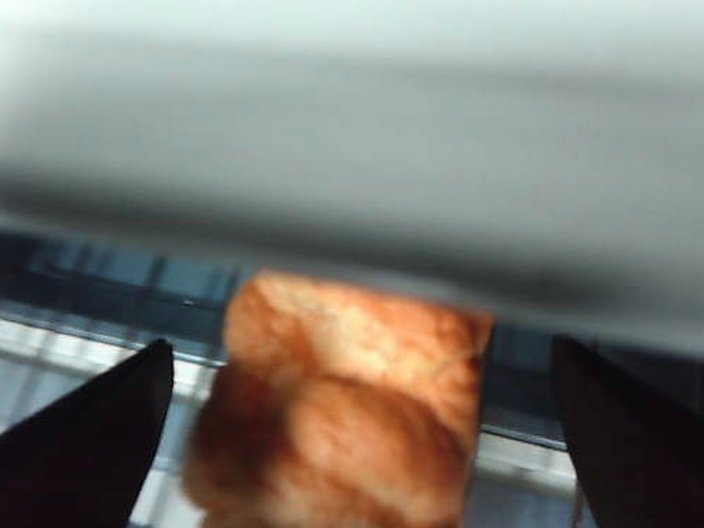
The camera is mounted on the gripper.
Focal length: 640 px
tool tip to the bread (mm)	19
